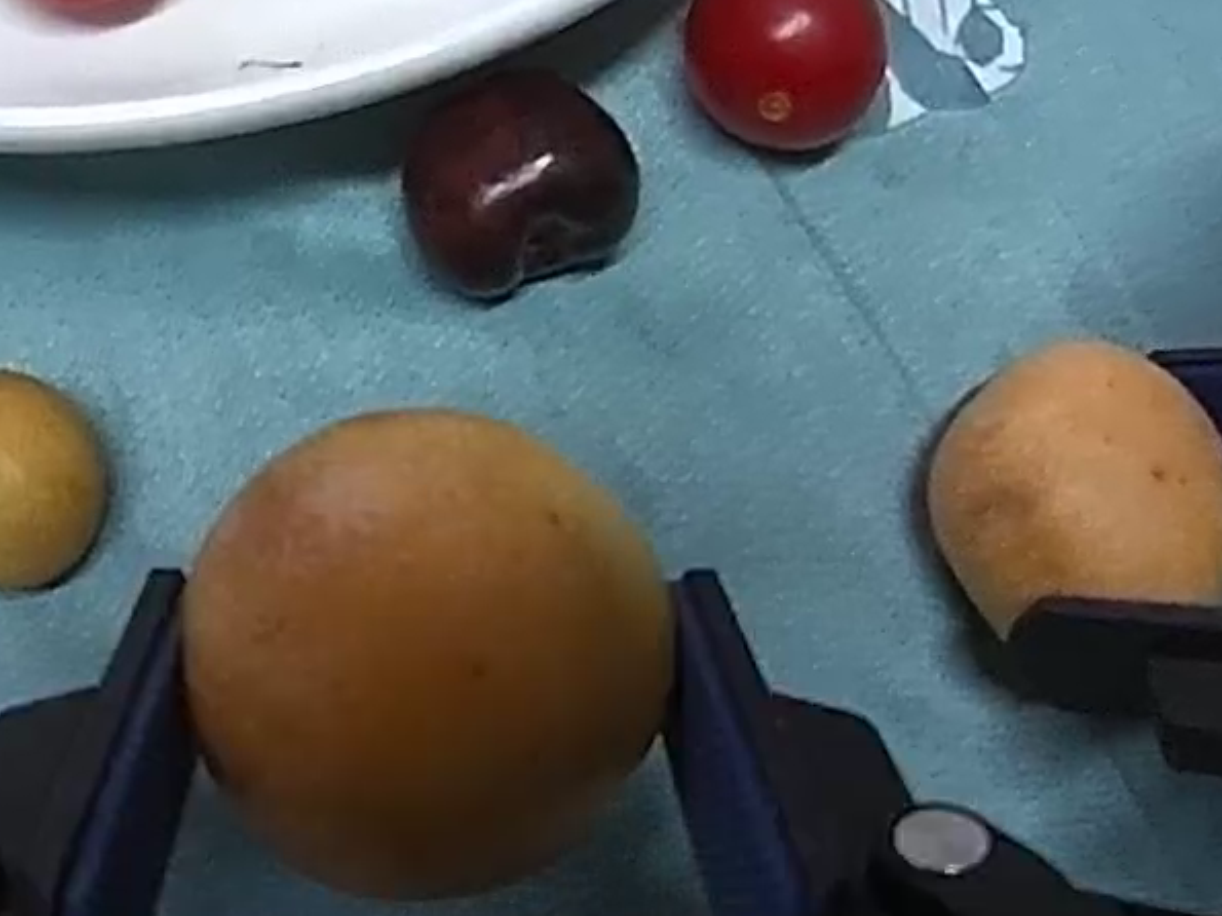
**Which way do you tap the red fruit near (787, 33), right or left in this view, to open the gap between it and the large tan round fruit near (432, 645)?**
right

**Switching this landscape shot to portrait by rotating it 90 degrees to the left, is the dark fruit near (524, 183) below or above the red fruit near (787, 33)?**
below

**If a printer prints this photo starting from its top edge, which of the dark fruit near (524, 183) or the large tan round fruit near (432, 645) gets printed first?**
the dark fruit

